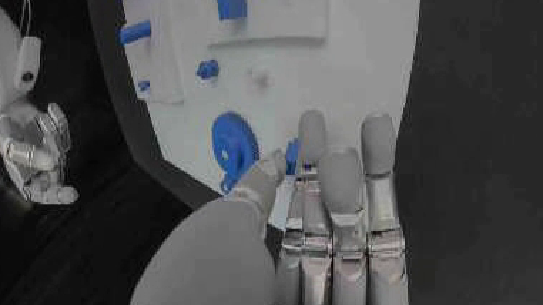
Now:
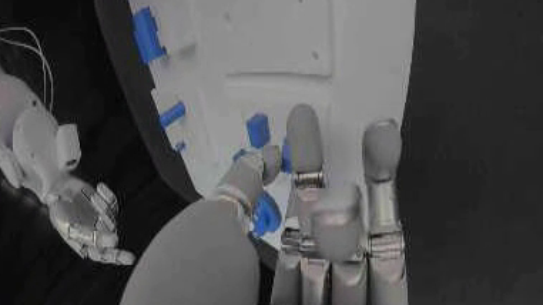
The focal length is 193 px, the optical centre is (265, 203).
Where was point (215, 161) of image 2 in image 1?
[179, 94]
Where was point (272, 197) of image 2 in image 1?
[243, 121]
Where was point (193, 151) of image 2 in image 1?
[156, 89]
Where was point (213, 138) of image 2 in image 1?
[177, 60]
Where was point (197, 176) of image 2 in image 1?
[160, 128]
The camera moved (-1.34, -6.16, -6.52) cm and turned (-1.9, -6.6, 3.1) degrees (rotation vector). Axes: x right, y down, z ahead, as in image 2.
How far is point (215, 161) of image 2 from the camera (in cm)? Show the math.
Same point in image 1: (179, 94)
Lens distortion: too large to triangulate
Depth ≈ 29.1 cm
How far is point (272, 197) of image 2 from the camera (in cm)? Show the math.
Same point in image 1: (243, 121)
Lens distortion: too large to triangulate
Depth ≈ 24.2 cm
